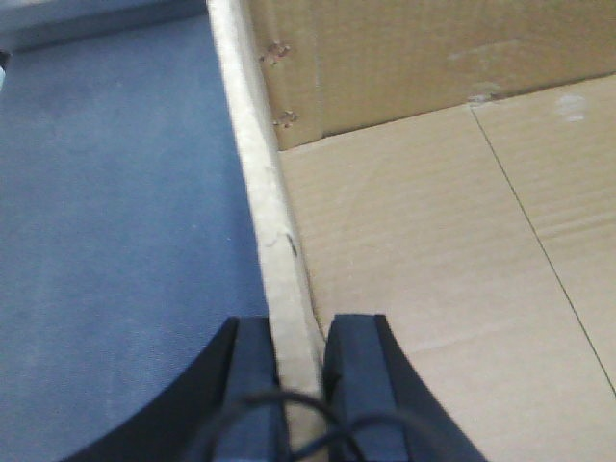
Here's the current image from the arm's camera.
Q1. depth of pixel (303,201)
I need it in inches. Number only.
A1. 12.4

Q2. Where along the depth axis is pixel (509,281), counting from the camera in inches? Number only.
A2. 10.9

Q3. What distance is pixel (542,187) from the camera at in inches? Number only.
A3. 11.9

